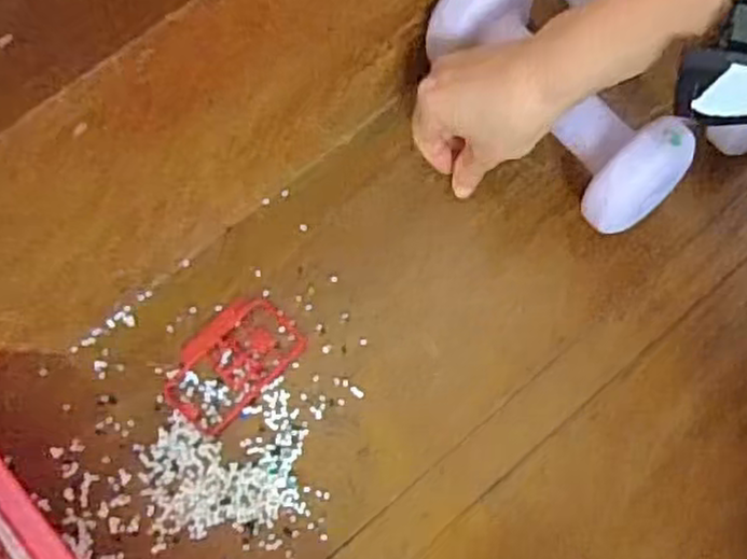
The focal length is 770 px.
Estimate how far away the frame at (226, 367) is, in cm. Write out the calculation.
Opposite edges: (176, 414), (284, 312)
True size ≈ 9.1 cm
Size in the image = √((284 - 176)² + (414 - 312)²) = 149 px
Distance from the camera = focal length × true size / size in the image = 770 × 9.1 / 149 = 47.0 cm
